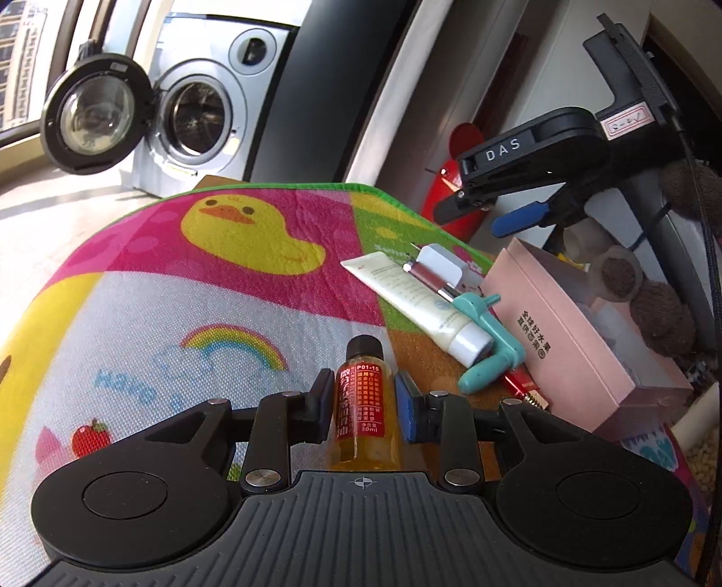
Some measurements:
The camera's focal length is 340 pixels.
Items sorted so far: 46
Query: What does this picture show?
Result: A black gripper holds a small bottle of amber liquid over a colourful cartoon-patterned mat, with a tube, a pink box and other items nearby, another robot arm at the right and a washing machine in the background.
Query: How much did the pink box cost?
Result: The photo can't tell us that.
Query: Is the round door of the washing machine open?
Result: Yes, it's open.
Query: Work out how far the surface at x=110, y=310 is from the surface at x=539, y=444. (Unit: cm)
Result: 19.7 cm.
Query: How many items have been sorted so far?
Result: So far, 46 items have been sorted.
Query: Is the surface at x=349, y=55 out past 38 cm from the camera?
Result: Yep.
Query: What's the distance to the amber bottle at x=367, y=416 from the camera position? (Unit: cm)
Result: 12.7 cm.
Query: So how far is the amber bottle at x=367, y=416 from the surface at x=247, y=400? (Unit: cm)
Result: 5.6 cm.
